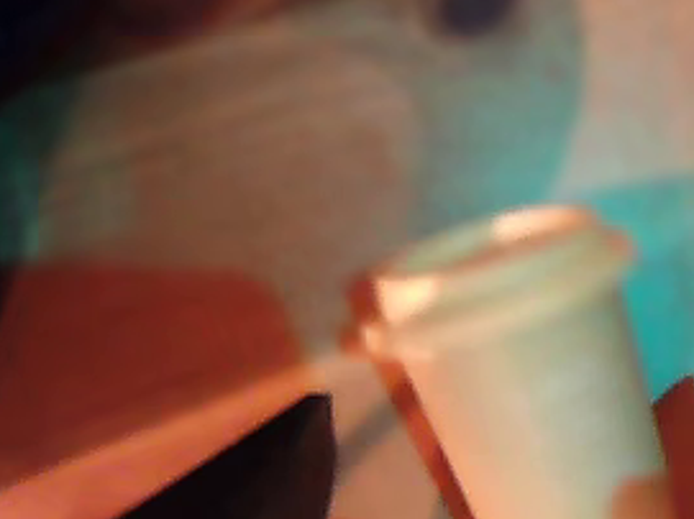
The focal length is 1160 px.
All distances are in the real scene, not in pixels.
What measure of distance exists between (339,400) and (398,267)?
20mm

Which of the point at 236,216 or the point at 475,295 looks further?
the point at 236,216

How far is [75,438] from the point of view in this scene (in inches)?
6.68

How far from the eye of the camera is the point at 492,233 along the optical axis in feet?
0.55

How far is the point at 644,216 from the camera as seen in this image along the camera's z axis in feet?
0.56

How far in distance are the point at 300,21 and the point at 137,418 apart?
6.1 centimetres

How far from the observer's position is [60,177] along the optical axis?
0.564 feet

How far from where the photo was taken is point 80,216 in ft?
0.56

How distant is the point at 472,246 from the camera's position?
168mm

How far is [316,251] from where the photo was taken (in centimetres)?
17.0

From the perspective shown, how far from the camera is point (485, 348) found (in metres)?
0.15

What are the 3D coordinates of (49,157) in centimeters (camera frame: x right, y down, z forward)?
(-4.1, -1.5, 17.2)

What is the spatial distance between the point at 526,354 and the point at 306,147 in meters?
0.05

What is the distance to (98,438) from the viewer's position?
0.17 meters

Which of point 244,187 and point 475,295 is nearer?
point 475,295

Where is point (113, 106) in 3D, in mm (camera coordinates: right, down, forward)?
(-33, -22, 172)

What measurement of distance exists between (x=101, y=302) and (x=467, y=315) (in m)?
0.05

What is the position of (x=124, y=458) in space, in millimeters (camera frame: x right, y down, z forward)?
(-30, 27, 169)

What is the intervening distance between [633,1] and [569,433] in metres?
0.07
